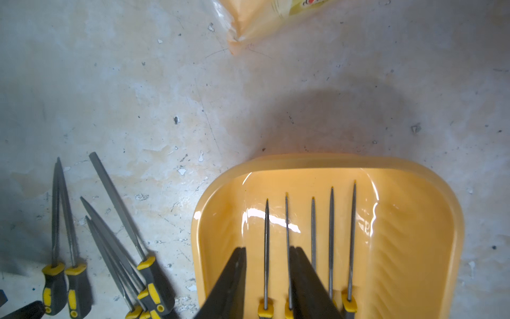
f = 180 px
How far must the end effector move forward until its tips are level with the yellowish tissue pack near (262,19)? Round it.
Approx. 0.07 meters.
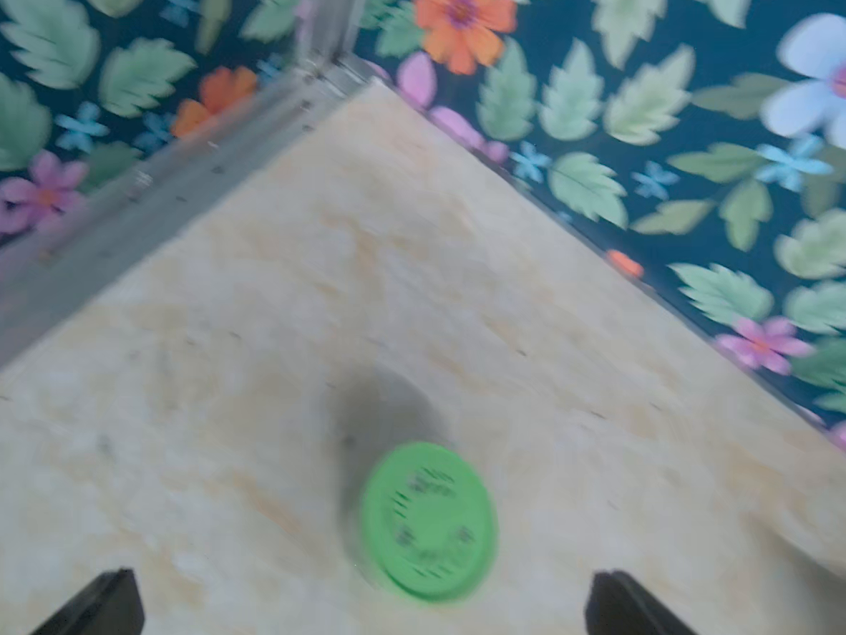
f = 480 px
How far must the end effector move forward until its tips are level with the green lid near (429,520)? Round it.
Approx. 0.10 meters.
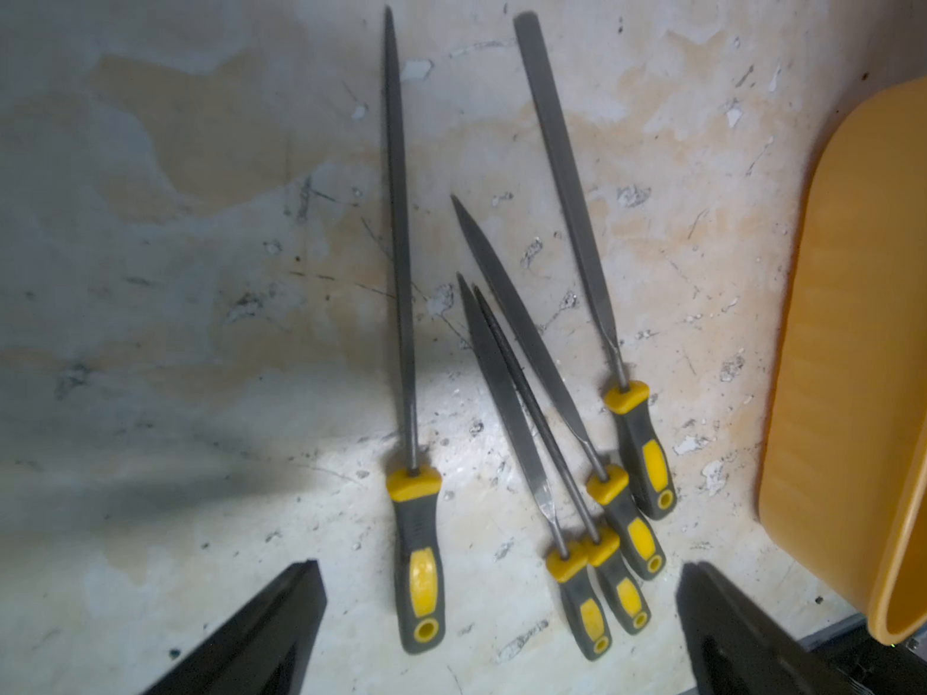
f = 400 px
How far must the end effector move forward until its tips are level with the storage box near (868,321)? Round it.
Approx. 0.09 meters.
